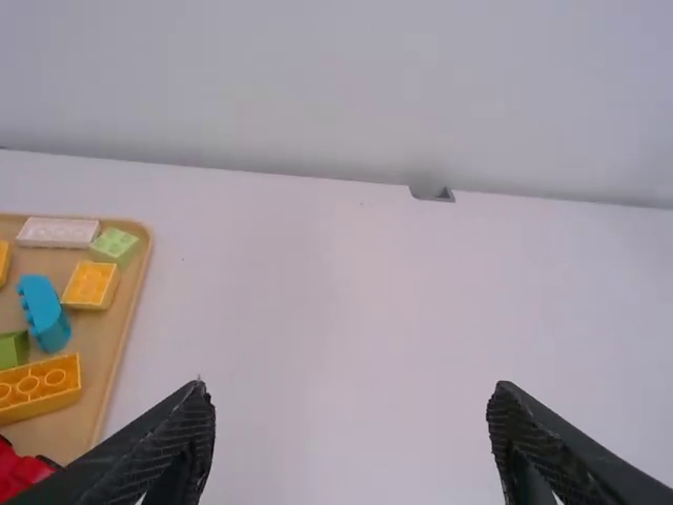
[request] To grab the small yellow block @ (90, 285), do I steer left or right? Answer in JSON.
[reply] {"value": "left"}
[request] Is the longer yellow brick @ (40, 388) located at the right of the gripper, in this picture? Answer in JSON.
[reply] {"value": false}
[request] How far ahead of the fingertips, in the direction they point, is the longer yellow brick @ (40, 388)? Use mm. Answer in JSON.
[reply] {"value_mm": 149}
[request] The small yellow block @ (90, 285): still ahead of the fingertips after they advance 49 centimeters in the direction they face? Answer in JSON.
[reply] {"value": false}
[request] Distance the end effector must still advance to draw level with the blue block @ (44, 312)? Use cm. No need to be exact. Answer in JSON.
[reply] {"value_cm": 19}
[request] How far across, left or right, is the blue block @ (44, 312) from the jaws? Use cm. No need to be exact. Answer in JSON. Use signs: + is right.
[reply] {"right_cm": -23}
